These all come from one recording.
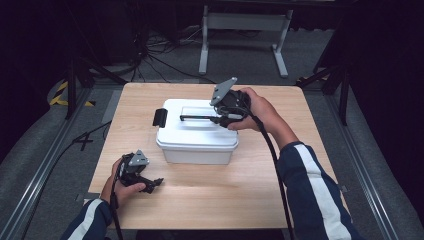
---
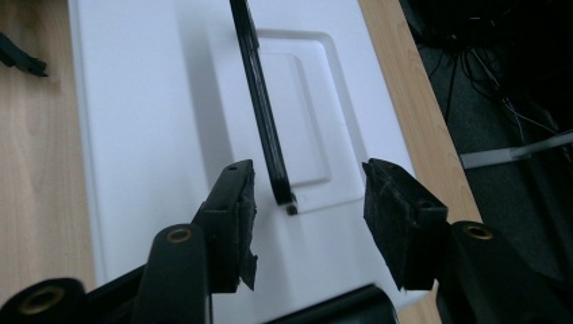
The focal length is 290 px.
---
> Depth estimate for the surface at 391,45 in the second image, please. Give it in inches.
16.9
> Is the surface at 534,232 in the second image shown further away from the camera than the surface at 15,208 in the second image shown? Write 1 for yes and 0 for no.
1
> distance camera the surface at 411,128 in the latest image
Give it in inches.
15.9
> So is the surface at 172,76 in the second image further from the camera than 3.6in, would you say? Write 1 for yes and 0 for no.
1
